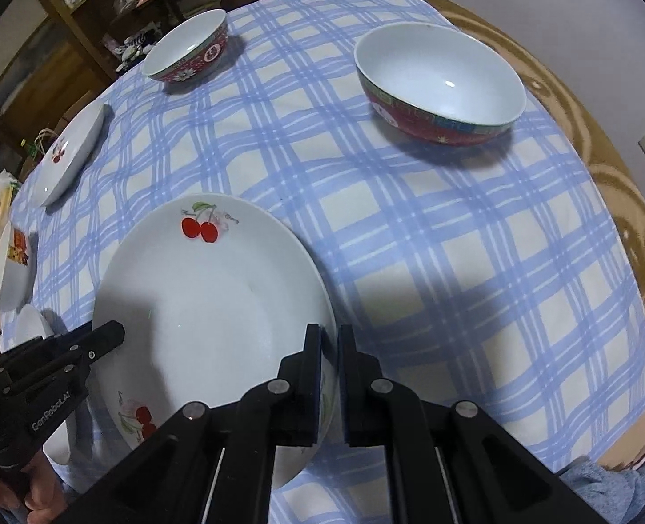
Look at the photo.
> From this vantage point, how far off is the spot at pixel (138, 163) (centimeters)? Tell me briefly.
20.9 centimeters or so.
> what is distance of the spot at pixel (192, 66) to the camera
I need it in centimeters. Tell me briefly.
It's roughly 20.5 centimeters from the lens.
> Need to know the nearer one: the spot at pixel (205, 81) or the spot at pixel (241, 224). Tell me briefly.
The spot at pixel (241, 224) is nearer the lens.
> What distance is the spot at pixel (177, 60) from the camera at (centimeters)? Tell me briefly.
18.5 centimeters from the camera.
> nearer the camera? the spot at pixel (140, 258) or the spot at pixel (353, 437)
Tell me briefly.
The spot at pixel (353, 437) sits closer.
